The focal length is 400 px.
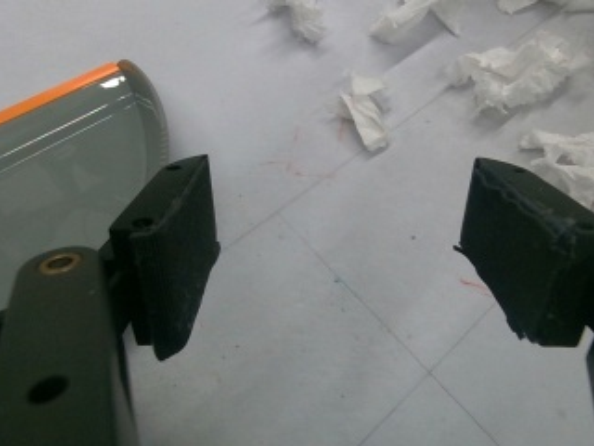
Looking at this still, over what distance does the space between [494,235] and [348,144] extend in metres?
0.121

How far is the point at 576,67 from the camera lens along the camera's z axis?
0.210 metres

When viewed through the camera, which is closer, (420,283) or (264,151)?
(420,283)

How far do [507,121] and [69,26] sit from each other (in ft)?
0.878

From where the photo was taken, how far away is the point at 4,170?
201mm

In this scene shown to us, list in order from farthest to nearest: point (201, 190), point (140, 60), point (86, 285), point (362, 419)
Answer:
1. point (140, 60)
2. point (362, 419)
3. point (201, 190)
4. point (86, 285)

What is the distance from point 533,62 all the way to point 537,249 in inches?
6.90

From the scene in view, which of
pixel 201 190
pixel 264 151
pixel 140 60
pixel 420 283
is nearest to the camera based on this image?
pixel 201 190

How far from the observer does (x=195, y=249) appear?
0.317ft

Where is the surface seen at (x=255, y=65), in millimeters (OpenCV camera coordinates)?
(-24, -91, 235)

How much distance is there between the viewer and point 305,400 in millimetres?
147

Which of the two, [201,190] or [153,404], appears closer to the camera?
[201,190]

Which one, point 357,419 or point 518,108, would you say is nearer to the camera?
point 357,419

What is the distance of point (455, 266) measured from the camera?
0.169 metres

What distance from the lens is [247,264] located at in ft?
0.571

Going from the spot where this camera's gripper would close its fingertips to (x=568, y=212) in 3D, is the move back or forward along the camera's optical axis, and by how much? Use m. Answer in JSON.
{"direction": "back", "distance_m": 0.029}

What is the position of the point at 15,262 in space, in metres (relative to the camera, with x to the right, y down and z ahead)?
(-0.120, 0.017, 0.177)

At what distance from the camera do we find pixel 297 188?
0.631ft

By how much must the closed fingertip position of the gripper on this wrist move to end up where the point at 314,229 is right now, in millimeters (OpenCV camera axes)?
(-2, 7, 74)

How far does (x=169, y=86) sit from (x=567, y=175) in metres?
0.206

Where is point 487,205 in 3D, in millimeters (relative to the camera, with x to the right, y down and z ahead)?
(46, -4, 96)

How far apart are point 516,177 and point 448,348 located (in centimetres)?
8.5

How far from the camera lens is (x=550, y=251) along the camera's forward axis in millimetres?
75

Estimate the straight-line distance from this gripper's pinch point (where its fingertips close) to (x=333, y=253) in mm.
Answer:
70

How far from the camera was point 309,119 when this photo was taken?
0.213 meters

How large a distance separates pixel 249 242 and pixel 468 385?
0.105 m

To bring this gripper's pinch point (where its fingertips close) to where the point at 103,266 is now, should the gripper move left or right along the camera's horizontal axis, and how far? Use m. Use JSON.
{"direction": "left", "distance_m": 0.047}
